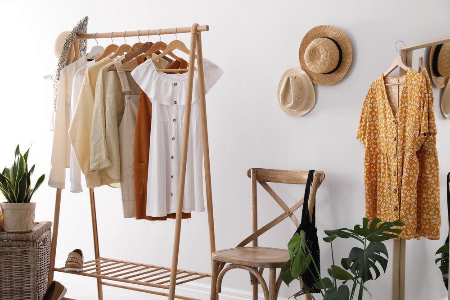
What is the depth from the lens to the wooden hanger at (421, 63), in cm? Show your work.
Edges: (420, 55), (420, 72)
True size parallel to the image plane ≈ 8.2 cm
Size in pixels = 72 - 55 = 17 px
Focal length ≈ 430 px
Depth = focal length * true size / size in pixels = 430 * 8.2 / 17 = 207.4 cm
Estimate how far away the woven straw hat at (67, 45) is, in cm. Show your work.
Edges: (83, 17), (58, 80)
True size parallel to the image plane ≈ 39.1 cm
Size in pixels = sqrt((83 - 58)^2 + (80 - 17)^2) = 68 px
Depth = focal length * true size / size in pixels = 430 * 39.1 / 68 = 247.2 cm
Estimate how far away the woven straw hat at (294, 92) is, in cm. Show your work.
Edges: (296, 67), (296, 117)
True size parallel to the image plane ≈ 28.8 cm
Size in pixels = 117 - 67 = 50 px
Depth = focal length * true size / size in pixels = 430 * 28.8 / 50 = 247.7 cm
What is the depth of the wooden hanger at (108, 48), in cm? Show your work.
Edges: (114, 32), (98, 61)
True size parallel to the image plane ≈ 19.4 cm
Size in pixels = sqrt((114 - 98)^2 + (61 - 32)^2) = 33 px
Depth = focal length * true size / size in pixels = 430 * 19.4 / 33 = 252.8 cm
